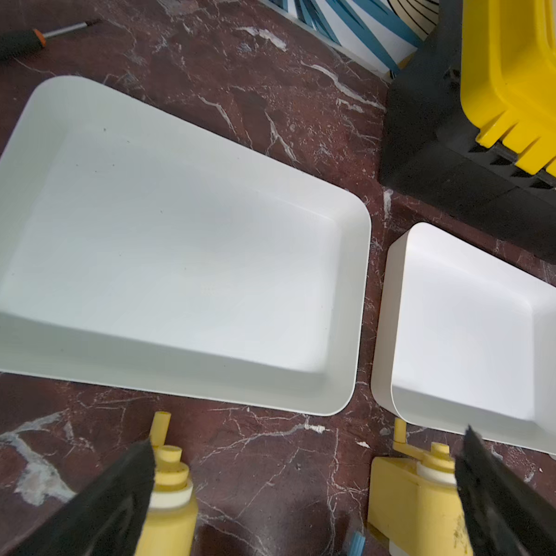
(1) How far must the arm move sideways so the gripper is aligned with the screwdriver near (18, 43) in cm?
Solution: Close to 21.5 cm left.
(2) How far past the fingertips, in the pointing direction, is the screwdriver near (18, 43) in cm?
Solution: Close to 22.1 cm.
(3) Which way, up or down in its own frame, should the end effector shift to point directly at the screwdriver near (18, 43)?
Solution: You'd move up.
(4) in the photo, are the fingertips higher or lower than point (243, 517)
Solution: In the photo, the fingertips appear higher than point (243, 517).
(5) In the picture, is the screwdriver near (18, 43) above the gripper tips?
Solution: Yes.
